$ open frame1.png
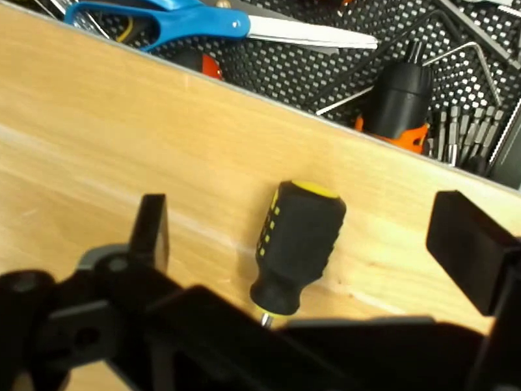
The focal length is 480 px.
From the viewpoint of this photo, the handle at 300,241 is 24.6 centimetres away.
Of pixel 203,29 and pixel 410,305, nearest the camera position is pixel 410,305.
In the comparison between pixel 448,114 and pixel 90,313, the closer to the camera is pixel 90,313.
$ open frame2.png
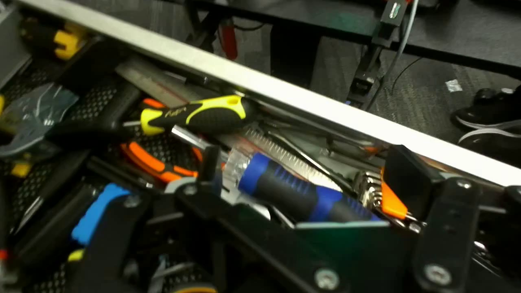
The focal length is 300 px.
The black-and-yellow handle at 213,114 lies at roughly 28.7 centimetres from the camera.
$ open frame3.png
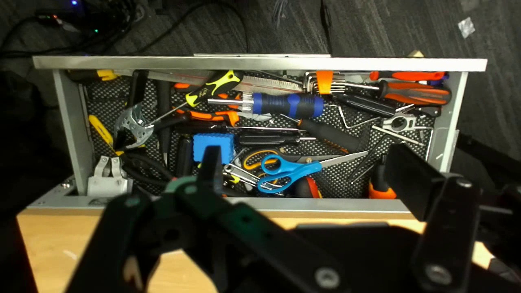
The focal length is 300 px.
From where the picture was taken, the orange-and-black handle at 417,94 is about 48.8 centimetres away.
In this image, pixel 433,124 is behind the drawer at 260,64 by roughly 7.4 centimetres.
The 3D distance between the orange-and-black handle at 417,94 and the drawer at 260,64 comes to 26.0 centimetres.
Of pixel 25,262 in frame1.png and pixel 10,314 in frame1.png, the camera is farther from pixel 25,262 in frame1.png.
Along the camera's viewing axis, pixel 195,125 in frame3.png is 51.7 centimetres out.
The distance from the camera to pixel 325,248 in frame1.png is 24.8 centimetres.
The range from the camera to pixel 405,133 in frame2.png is 26.5 centimetres.
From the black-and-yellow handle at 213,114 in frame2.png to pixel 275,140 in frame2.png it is 7.0 centimetres.
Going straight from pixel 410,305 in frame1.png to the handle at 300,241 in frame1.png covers 7.9 centimetres.
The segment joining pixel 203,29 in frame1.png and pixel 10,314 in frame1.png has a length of 30.3 centimetres.
